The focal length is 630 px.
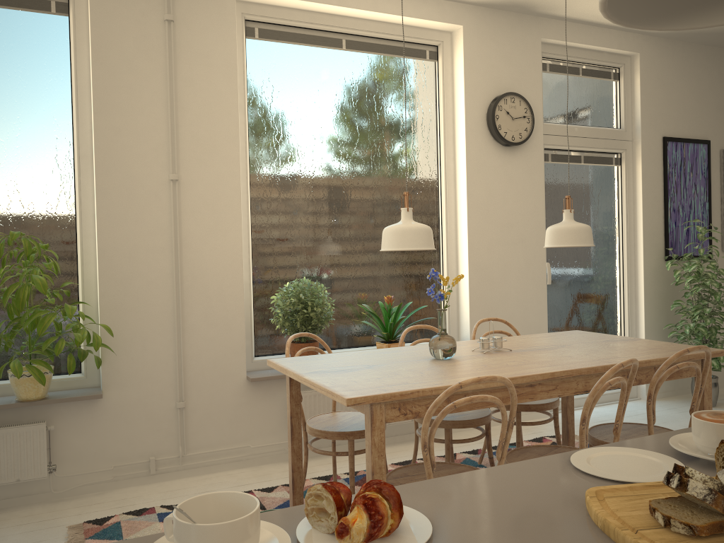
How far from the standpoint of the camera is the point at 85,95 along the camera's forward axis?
3.40 metres

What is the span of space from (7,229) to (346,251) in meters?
1.93

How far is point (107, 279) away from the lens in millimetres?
3316

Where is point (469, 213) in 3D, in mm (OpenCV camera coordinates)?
(735, -366, 4274)

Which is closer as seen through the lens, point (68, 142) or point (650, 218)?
point (68, 142)

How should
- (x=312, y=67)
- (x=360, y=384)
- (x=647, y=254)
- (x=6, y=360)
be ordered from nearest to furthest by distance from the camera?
(x=360, y=384), (x=6, y=360), (x=312, y=67), (x=647, y=254)

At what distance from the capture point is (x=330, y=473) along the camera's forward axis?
3.50 m

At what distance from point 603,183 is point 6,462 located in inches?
173

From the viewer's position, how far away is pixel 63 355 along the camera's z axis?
339cm

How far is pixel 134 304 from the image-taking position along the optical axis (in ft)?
11.1

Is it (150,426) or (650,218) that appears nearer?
(150,426)

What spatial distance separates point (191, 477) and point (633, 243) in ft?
12.3

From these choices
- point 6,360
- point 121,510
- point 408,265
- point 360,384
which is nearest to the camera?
point 360,384

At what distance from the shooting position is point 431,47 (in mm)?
4348

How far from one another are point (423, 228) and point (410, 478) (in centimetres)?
95

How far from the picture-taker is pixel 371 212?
164 inches

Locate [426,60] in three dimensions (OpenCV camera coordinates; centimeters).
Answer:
(45, -143, 433)

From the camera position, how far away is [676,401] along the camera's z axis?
494 cm

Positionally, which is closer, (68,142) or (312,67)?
(68,142)

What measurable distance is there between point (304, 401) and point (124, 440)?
100 centimetres

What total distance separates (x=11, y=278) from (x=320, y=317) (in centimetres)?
165

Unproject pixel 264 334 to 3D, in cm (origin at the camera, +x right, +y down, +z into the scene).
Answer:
(-60, 42, 386)

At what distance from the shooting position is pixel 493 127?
4.28 metres
